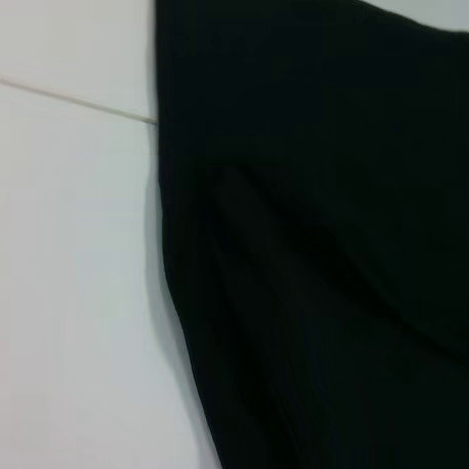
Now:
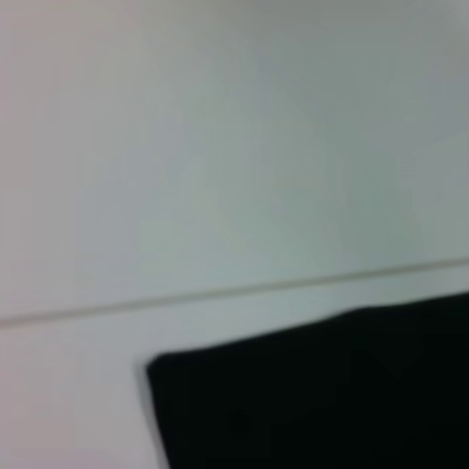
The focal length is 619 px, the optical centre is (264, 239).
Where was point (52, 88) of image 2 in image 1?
out of view
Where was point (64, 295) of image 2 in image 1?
[103, 91]
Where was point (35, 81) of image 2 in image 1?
out of view
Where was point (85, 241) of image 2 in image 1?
[133, 56]
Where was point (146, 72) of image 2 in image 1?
out of view
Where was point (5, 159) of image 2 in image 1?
out of view
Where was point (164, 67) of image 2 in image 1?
out of view
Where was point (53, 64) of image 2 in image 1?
out of view
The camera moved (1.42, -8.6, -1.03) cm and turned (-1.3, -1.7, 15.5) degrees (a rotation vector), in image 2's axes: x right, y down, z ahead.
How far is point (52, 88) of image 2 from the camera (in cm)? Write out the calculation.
In image 1: out of view, so can't triangulate
Estimated depth ≈ 43.2 cm
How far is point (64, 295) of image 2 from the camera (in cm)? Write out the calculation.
In image 1: (103, 91)
Lens distortion: small
Without the rotation = (103, 91) rotated by (1.3, 1.7, -15.5) degrees = (86, 123)
Parallax in y = 123 − 295 = -172 px
Pixels from centre = 123 − 239 = -116 px
Depth = (focal length × move down − pixels from centre × move ahead) / parallax = (619 × (-8.6) − (-116) × (-1.03)) / (-172) = (-5323.4 − 119.48) / (-172) = -5442.88 / (-172) = 31.6 cm
